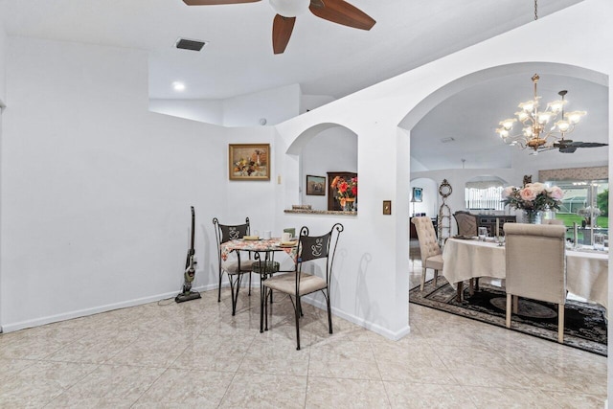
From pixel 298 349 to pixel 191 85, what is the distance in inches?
159

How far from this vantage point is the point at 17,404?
62.7 inches

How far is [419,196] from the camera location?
10.5 m

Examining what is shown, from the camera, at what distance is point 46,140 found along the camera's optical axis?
2.67 metres

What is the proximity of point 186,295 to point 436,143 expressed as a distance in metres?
7.10

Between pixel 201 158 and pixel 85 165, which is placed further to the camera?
pixel 201 158

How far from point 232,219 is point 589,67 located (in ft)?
11.8

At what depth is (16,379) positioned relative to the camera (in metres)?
1.81

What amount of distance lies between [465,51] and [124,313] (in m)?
3.86

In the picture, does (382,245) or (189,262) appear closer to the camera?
(382,245)

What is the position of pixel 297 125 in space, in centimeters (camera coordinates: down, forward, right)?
(-97, 340, -11)

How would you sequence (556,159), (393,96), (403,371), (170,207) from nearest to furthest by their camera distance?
(403,371)
(393,96)
(170,207)
(556,159)

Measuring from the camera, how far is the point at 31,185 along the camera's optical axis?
2604mm

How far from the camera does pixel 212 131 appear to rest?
3.68 metres

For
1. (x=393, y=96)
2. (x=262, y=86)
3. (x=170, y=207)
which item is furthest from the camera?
(x=262, y=86)

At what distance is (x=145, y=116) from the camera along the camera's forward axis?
125 inches

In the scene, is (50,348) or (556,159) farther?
(556,159)

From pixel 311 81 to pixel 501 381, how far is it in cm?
431

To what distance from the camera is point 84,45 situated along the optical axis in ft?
9.36

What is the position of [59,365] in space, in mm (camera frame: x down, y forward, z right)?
(1155, 1971, -1770)

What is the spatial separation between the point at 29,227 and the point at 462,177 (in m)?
9.00

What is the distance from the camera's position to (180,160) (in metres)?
3.43

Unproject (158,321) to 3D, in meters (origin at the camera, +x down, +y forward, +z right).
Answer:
(1.15, 2.70, -1.45)
